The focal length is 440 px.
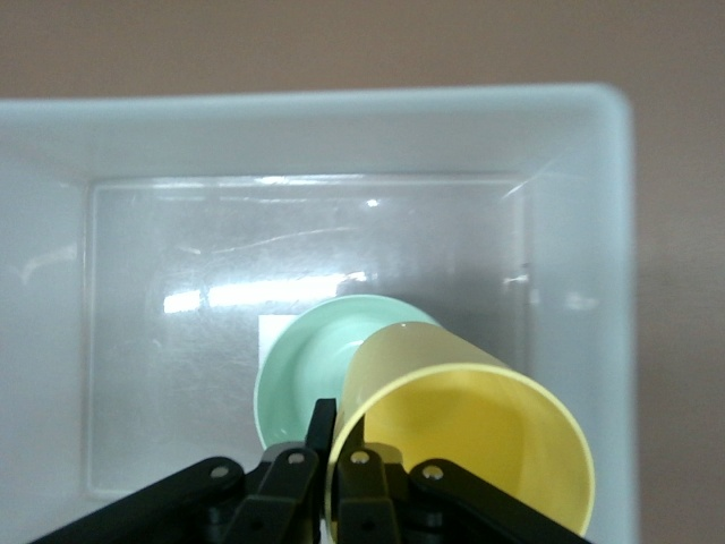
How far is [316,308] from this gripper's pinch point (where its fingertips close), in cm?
10.6

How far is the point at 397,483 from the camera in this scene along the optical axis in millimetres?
114

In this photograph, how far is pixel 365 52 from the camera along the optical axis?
11.58 inches

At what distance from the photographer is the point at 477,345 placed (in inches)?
11.11

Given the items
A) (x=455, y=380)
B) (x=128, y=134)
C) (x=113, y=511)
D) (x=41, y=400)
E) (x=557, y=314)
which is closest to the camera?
(x=113, y=511)

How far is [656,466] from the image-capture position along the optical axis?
0.27m

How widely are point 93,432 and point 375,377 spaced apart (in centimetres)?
25.5

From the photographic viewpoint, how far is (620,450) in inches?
7.34

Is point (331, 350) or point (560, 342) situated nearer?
point (560, 342)

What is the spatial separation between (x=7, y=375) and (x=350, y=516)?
0.25 m

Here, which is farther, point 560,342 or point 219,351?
point 219,351

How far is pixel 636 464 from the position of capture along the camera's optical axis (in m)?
0.28

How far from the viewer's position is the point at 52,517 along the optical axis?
0.884 ft

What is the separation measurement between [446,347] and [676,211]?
22.4 cm

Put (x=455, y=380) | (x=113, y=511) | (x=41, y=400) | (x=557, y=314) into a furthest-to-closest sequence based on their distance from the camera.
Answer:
(x=41, y=400)
(x=557, y=314)
(x=455, y=380)
(x=113, y=511)

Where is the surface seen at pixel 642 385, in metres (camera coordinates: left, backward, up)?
(-0.176, -0.276, -0.069)

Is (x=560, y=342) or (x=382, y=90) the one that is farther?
(x=382, y=90)

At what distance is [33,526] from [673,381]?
15.74 inches

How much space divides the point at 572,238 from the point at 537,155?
2.13 inches

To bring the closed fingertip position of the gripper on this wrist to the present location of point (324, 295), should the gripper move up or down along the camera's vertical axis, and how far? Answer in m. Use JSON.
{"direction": "up", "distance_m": 0.050}

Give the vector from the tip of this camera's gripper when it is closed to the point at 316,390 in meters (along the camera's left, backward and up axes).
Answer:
(0.022, -0.123, -0.012)

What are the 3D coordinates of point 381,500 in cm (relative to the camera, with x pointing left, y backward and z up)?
(-0.3, -9.3, -4.8)

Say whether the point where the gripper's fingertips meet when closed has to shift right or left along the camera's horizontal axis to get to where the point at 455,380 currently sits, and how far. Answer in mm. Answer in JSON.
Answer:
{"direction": "right", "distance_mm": 51}

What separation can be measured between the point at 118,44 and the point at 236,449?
0.29 metres

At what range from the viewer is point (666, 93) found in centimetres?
28.3

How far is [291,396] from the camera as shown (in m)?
0.28

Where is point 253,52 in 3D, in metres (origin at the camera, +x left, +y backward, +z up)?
(0.077, -0.298, 0.153)
